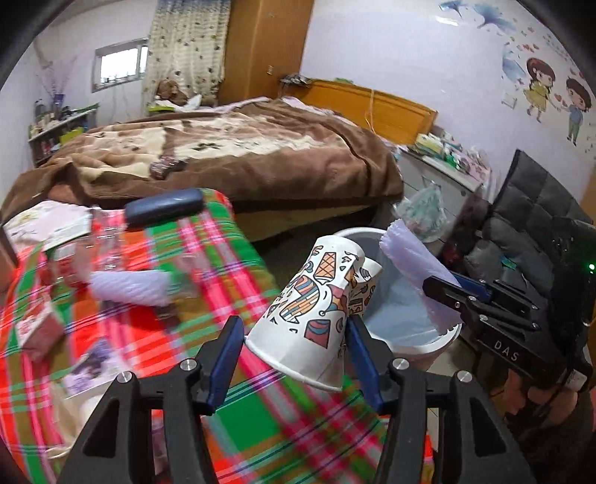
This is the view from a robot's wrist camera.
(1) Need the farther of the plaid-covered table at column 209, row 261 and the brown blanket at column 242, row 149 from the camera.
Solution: the brown blanket
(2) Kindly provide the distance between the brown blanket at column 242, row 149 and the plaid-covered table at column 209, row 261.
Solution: approx. 67.5 centimeters
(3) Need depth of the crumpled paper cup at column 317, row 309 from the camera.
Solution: approx. 10.1 centimeters
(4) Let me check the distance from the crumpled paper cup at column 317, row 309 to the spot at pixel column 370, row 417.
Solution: approx. 15.2 centimeters
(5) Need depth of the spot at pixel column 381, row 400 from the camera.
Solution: approx. 6.1 centimeters
